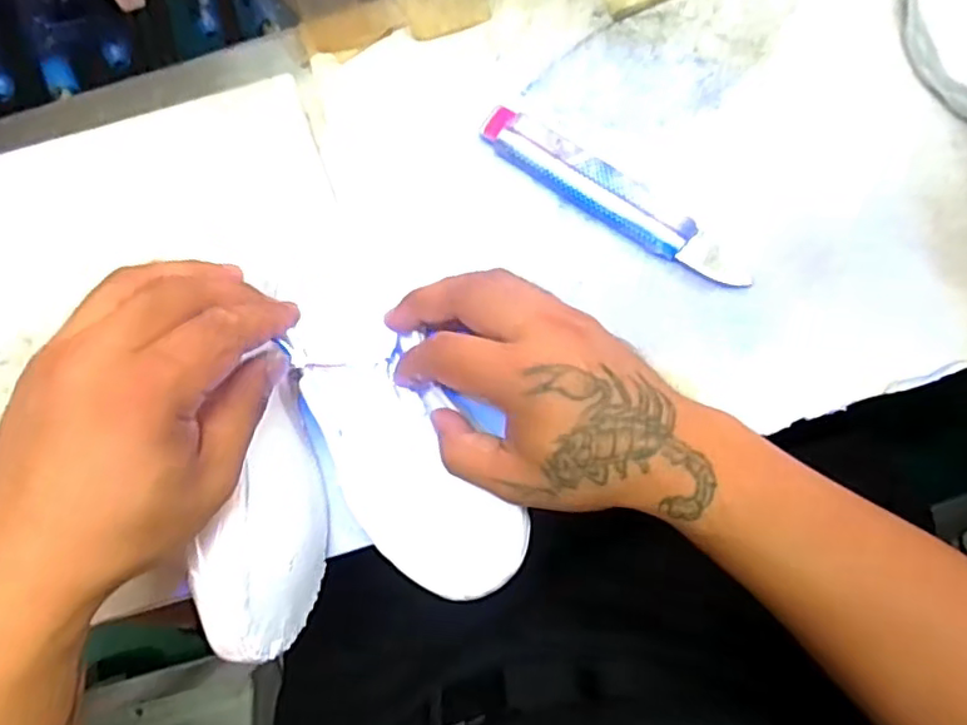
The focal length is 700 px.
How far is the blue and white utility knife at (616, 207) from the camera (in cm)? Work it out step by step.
Opposite edges: (487, 120), (751, 281)
True size parallel to the image plane ≈ 16.8 cm
Size in pixels = √((751 - 487)² + (281 - 120)²) = 309 px
Distance = focal length · true size / size in pixels = 700 · 16.8 / 309 = 38.1 cm
